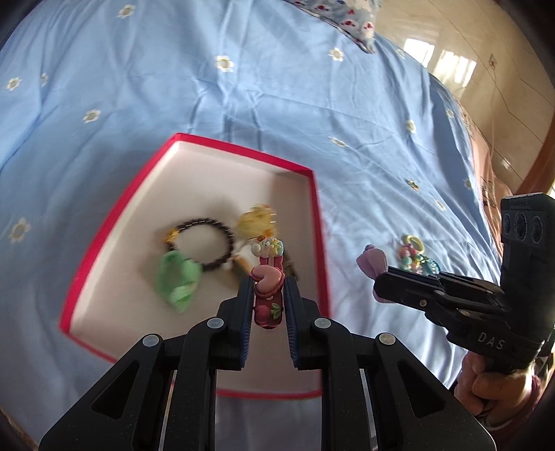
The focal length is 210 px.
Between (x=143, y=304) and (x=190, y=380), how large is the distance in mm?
130

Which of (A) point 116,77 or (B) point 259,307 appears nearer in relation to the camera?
(B) point 259,307

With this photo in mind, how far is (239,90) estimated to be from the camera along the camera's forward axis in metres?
0.411

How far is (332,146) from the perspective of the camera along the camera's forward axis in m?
0.431

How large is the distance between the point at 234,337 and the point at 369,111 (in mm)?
648

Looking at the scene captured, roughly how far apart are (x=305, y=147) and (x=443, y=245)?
1.138 ft

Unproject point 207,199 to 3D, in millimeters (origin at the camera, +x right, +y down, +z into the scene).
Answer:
(-71, -34, 245)

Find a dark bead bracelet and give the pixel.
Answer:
(205, 239)

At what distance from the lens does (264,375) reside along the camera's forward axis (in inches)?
5.62

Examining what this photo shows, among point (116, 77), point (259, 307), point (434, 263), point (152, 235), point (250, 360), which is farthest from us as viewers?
point (116, 77)

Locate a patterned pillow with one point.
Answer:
[350, 17]

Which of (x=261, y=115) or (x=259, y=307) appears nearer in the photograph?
(x=259, y=307)

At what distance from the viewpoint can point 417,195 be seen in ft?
1.311

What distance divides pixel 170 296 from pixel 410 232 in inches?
14.82

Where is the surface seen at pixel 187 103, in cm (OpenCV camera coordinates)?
(-17.3, -26.8, 38.2)

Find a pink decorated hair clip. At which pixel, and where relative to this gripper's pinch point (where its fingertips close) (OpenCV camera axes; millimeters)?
[267,281], offset (0, -5, -13)

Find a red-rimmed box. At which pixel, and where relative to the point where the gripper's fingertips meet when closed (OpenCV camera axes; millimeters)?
[314,207], offset (59, -60, 132)

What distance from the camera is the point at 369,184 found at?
1.191ft

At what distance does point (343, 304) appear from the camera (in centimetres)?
20.3

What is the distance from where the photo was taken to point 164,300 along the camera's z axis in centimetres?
15.7

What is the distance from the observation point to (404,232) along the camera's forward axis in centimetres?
31.6
